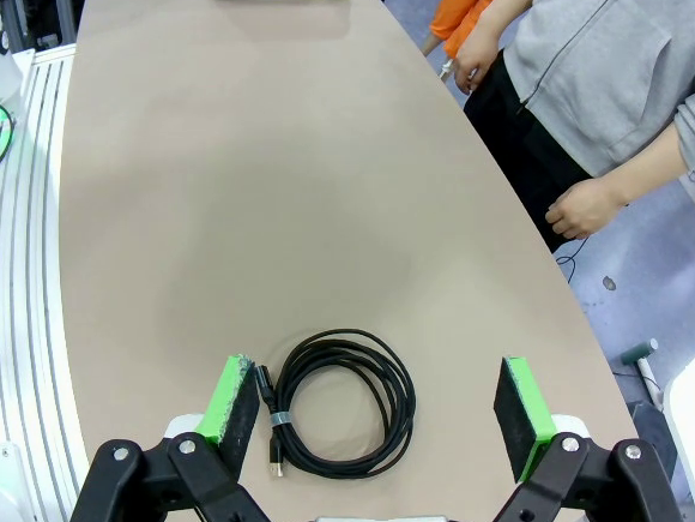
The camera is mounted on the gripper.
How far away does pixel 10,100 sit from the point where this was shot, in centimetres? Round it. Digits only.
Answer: 64
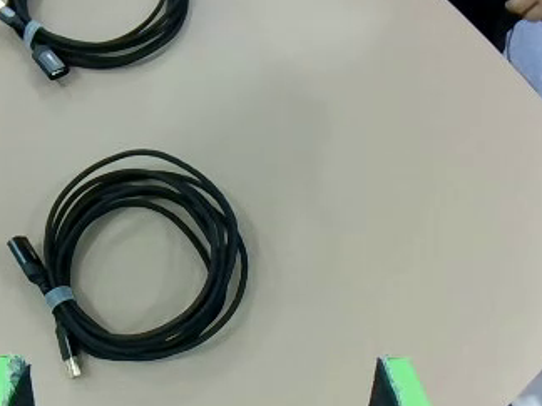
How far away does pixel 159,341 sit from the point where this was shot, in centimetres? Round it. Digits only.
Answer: 36
